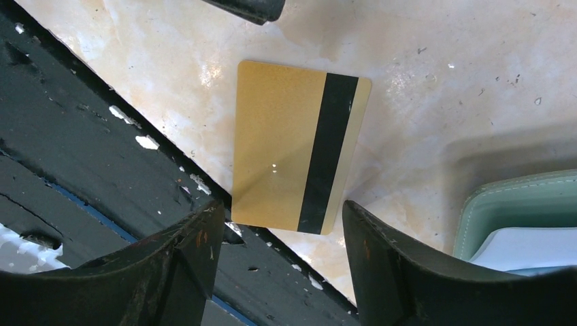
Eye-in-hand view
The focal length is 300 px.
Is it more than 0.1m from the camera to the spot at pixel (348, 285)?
Yes
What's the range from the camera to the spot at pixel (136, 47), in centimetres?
About 11.7cm
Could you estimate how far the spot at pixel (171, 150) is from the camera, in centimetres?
About 14.1cm
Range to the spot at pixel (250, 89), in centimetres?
About 12.2cm
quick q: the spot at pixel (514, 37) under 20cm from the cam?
Yes
